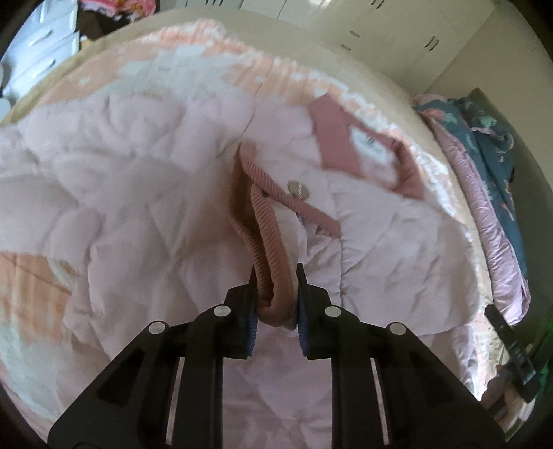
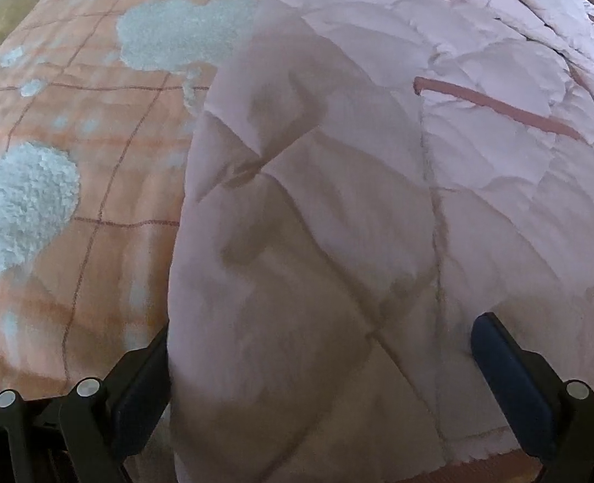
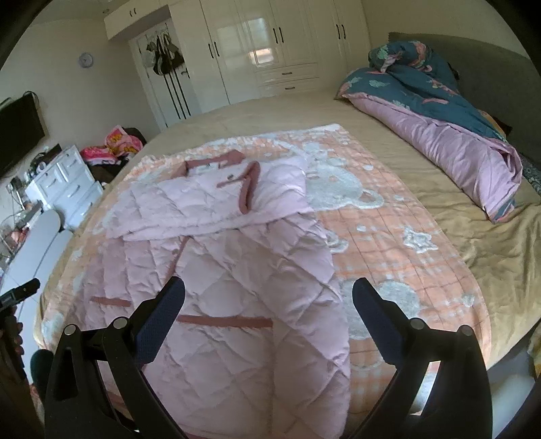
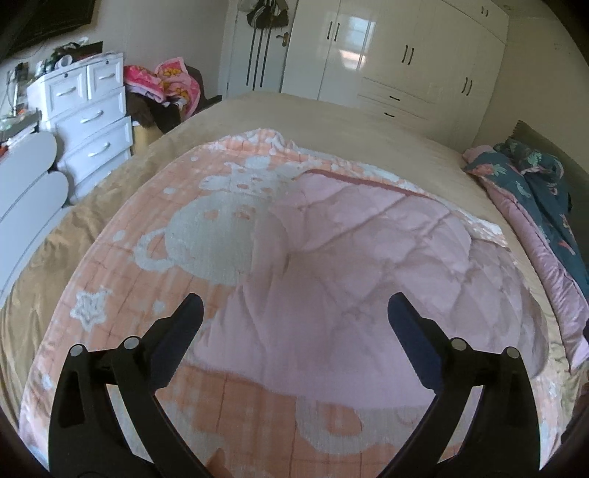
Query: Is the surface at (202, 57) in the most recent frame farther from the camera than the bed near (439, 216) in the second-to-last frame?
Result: Yes.
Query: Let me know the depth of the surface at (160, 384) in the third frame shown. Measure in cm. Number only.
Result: 18.0
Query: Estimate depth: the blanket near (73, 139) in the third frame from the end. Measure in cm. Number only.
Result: 13.7
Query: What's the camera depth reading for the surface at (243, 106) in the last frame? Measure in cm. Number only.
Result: 89.0
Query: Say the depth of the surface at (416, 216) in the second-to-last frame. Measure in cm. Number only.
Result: 32.9
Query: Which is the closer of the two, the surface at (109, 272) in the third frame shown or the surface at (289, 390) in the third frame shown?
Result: surface at (289, 390) in the third frame shown
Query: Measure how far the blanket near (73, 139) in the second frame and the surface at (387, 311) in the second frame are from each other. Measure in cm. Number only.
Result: 16.2
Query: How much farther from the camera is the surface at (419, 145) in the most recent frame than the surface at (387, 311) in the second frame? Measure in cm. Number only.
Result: 95.8
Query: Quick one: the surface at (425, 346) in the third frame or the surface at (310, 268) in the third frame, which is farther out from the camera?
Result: surface at (310, 268) in the third frame
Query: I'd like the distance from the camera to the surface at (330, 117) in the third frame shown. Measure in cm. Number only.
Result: 84.9
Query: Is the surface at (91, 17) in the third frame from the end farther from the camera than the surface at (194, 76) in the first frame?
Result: No.
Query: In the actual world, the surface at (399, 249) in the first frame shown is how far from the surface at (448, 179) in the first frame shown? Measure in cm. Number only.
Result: 60.5
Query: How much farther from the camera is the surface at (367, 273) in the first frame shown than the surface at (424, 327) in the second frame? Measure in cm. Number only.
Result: 5.4
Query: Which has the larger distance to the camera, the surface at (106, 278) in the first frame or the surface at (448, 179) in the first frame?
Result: surface at (448, 179) in the first frame
